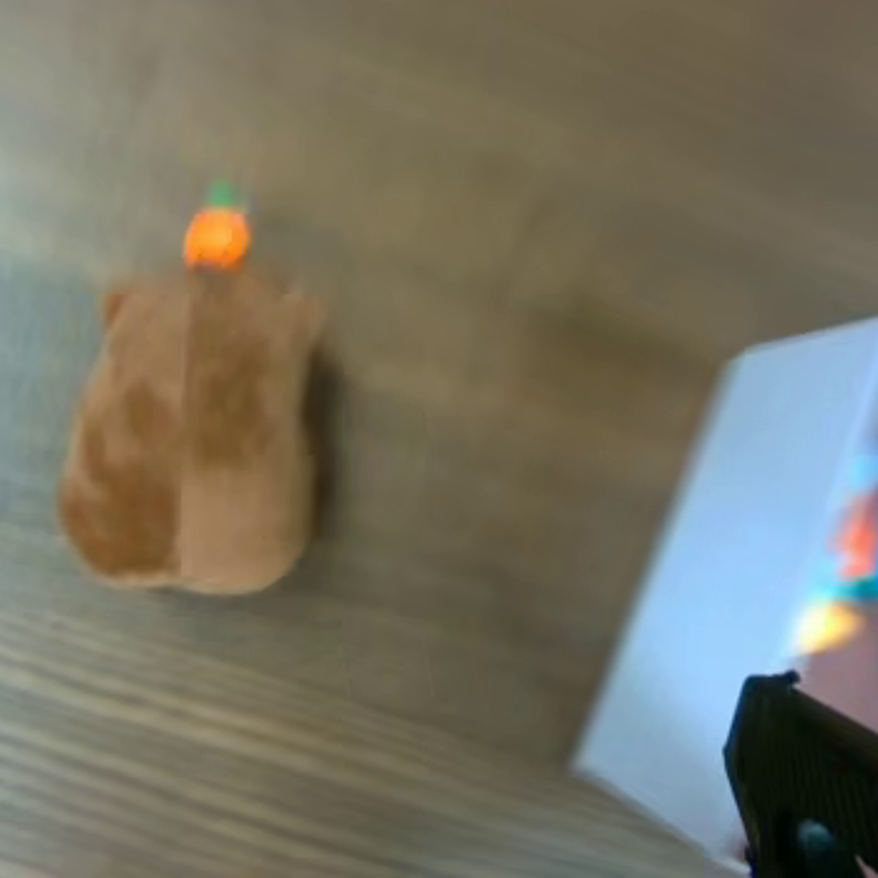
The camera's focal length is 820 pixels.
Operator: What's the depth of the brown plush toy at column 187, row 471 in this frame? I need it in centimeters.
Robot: Approximately 22.2 cm.
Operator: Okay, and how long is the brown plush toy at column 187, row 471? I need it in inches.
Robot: About 3.7 in.
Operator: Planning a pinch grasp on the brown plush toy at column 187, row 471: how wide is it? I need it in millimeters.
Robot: Approximately 68 mm.
